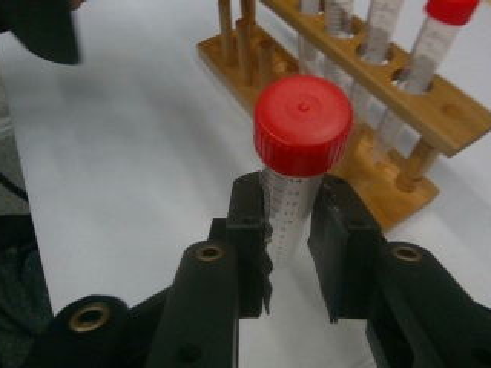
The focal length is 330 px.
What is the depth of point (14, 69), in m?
0.32
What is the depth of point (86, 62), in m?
0.33
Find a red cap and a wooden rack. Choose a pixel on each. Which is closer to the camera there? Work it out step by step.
Red cap: pixel (303, 111), depth: about 5.5 cm
Wooden rack: pixel (243, 55), depth: about 26.1 cm
Comparison: 5.5 < 26.1
Closer to the camera: red cap
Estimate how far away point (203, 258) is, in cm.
6.9
